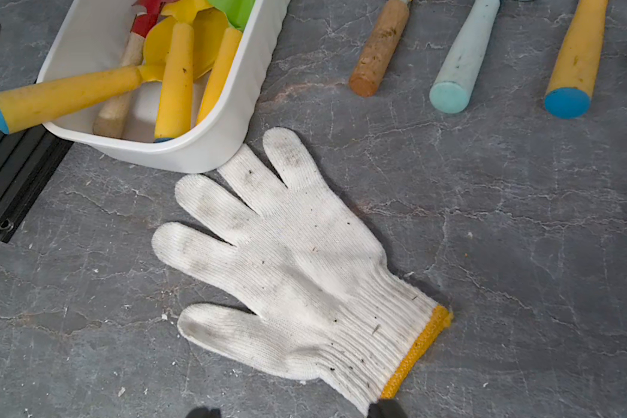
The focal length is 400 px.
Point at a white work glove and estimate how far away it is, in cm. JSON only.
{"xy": [339, 325], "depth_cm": 25.9}
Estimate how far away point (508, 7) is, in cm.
31.9
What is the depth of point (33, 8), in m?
0.443
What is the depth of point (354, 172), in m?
0.302
